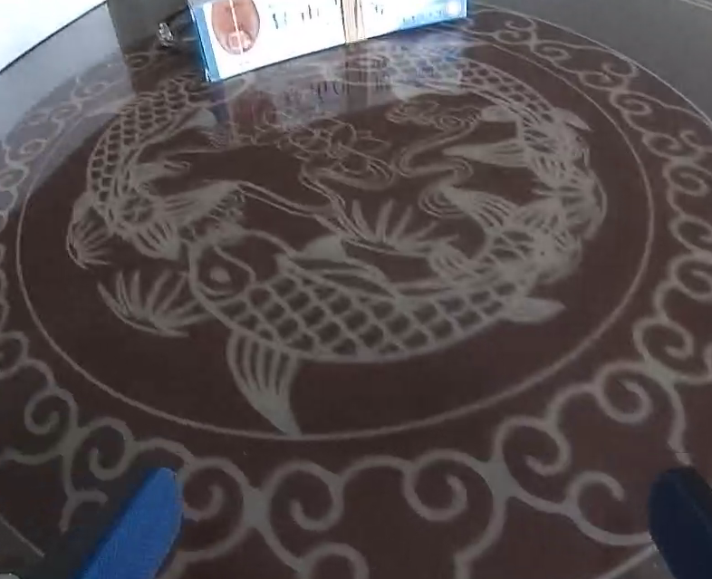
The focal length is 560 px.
Question: If I'm looking through this camera, how far away is the point at column 126, row 66?
Answer: Roughly 28.2 cm.

Question: Of the point at column 543, row 426 and the point at column 215, row 35, which sits deeper in the scene?
Answer: The point at column 215, row 35.

Question: Can you tell me whether the point at column 626, row 445 or the long blue-and-white carton @ column 330, row 10 is closer to the camera?
Answer: The point at column 626, row 445.

